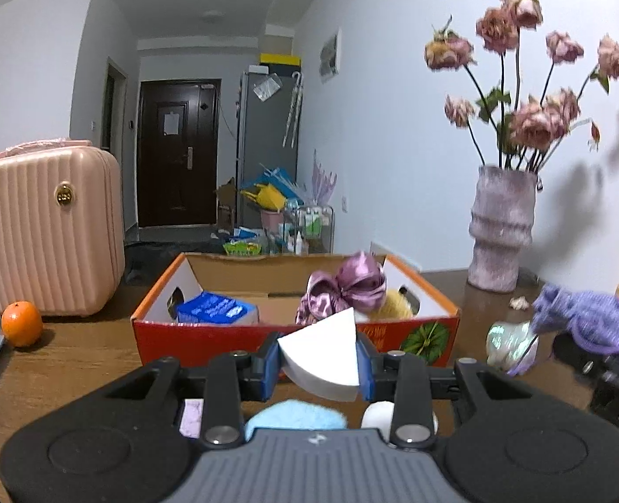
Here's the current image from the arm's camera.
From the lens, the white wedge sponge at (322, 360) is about 12 centimetres away.
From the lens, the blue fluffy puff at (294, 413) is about 22 centimetres away.
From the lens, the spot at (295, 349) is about 13 centimetres away.
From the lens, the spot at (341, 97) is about 191 centimetres away.
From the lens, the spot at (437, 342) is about 31 centimetres away.
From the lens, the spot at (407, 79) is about 119 centimetres away.
